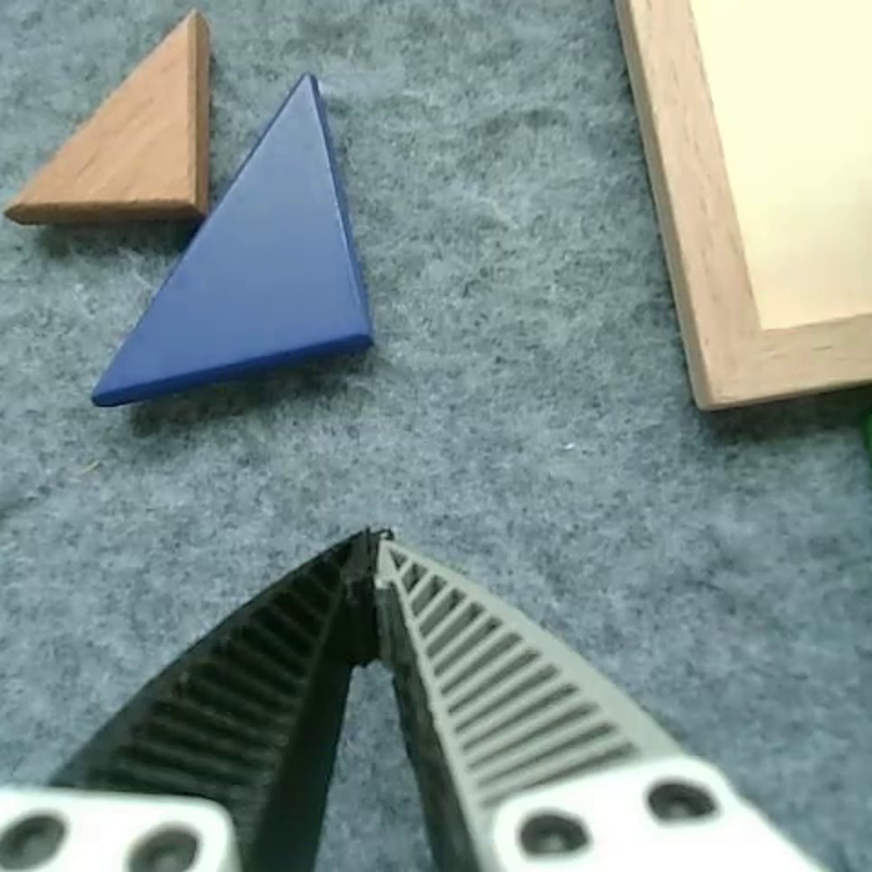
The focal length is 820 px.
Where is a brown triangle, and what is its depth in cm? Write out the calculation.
Position in the image: (135, 164)
Opposite edges: (96, 109), (206, 212)
Size in pixels = sqrt((206 - 96)**2 + (212 - 109)**2) = 151 px
Physical size ~ 2.5 cm
Depth = focal length * physical size / size in pixels = 820 * 2.5 / 151 = 13.6 cm
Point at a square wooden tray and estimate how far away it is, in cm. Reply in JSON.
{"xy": [822, 135], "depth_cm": 13.1}
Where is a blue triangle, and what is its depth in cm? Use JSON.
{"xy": [264, 291], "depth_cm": 13.3}
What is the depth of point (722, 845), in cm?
6.8
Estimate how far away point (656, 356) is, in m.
0.14
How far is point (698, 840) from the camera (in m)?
0.07
